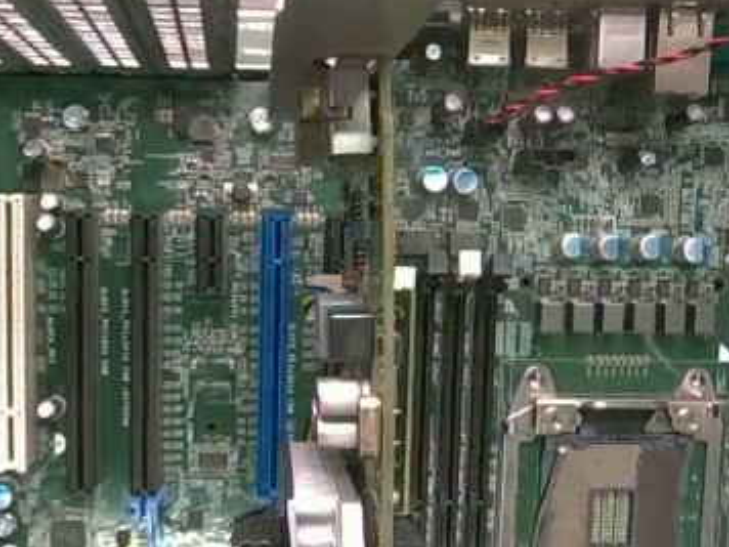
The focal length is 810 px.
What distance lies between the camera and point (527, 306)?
273mm

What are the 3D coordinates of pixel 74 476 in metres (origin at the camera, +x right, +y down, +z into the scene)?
(-0.092, 0.064, 0.246)

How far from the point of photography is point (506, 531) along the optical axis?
27.5 cm

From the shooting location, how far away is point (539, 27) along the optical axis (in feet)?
0.830

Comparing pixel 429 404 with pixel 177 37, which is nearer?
pixel 177 37

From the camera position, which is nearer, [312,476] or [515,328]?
[312,476]

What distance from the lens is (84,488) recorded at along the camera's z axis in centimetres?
24.9

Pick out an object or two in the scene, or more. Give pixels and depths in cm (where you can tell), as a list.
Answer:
- gpu (386,308)
- CPU socket (615,502): 28.1 cm

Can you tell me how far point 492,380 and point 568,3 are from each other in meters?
0.117

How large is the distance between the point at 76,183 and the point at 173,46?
6.2 cm

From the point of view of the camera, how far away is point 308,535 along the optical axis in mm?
125

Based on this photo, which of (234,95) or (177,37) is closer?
(177,37)

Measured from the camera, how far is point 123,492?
0.832ft

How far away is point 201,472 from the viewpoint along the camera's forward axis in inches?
10.15

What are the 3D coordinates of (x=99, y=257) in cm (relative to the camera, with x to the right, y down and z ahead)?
(-8.4, -0.5, 24.9)

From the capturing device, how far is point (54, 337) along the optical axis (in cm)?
24.8

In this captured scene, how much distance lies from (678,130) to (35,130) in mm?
208

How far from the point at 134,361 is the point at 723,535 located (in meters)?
0.210
